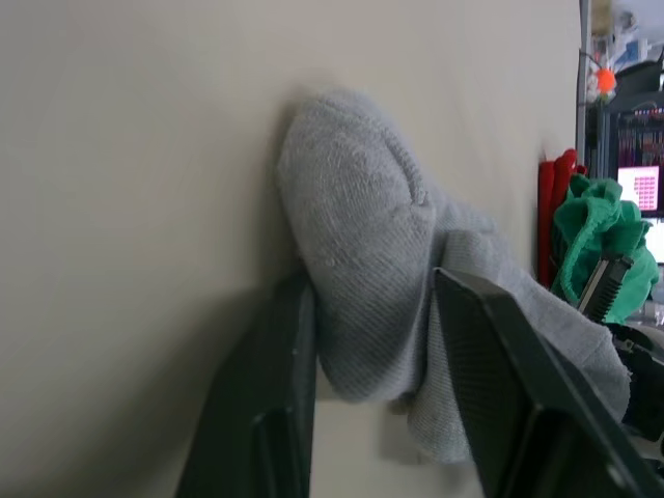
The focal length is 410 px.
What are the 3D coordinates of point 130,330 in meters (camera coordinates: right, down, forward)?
(-0.034, 0.014, 0.068)

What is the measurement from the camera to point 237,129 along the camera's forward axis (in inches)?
3.32

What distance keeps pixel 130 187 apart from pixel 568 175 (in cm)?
39.6

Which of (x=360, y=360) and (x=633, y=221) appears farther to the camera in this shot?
(x=633, y=221)

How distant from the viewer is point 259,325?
0.067 m

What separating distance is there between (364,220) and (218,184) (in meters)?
0.030

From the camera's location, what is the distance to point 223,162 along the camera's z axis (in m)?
0.082

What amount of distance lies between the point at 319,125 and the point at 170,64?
0.030 meters

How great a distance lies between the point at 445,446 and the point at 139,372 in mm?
86

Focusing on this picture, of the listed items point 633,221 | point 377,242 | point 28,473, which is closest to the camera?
point 28,473

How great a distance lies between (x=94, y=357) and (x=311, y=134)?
0.057 metres

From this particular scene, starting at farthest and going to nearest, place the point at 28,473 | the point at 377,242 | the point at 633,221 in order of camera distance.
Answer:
the point at 633,221, the point at 377,242, the point at 28,473

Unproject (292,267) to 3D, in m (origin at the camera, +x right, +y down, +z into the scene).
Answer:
(-0.009, 0.004, 0.093)

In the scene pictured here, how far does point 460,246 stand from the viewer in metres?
0.126

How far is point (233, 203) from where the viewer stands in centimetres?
8.4

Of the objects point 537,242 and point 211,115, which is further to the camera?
point 537,242

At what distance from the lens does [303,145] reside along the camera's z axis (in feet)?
0.275

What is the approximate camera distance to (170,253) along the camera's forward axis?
73 millimetres

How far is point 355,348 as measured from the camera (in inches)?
3.34

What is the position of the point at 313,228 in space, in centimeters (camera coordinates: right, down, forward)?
(-0.4, -0.4, 8.2)

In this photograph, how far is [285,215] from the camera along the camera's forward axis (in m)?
0.092

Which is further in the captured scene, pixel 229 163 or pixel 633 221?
pixel 633 221
